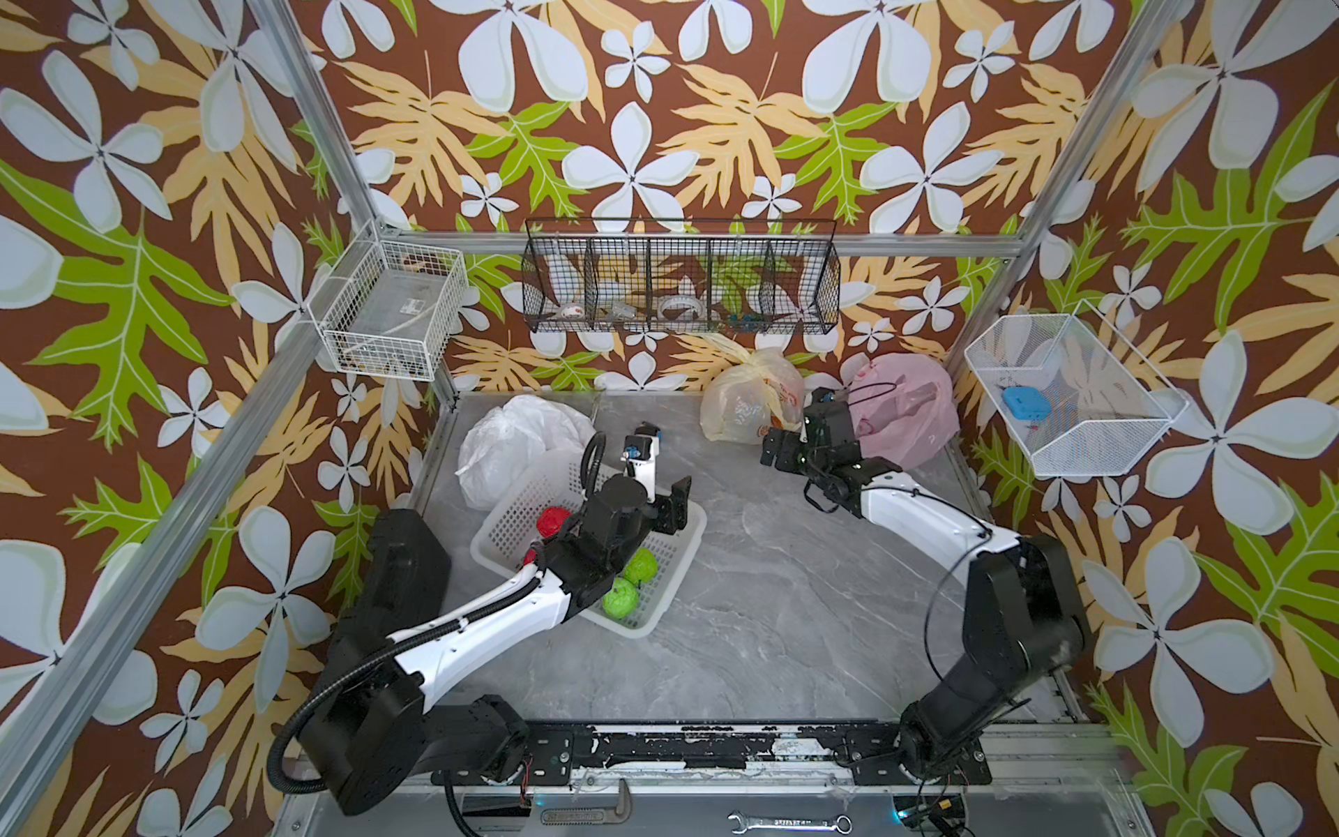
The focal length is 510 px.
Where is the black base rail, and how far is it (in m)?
(856, 754), 0.752 m
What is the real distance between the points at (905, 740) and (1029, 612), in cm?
31.5
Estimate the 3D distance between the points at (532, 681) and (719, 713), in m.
0.304
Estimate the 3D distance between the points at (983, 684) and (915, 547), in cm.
14.9
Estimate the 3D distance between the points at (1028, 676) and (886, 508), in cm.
21.1
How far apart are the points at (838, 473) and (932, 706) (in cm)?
30.8
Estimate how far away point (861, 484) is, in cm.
64.5
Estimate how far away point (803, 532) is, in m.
1.000
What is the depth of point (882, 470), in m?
0.658
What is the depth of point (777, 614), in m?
0.897
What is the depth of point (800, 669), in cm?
84.1
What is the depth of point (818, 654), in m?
0.853
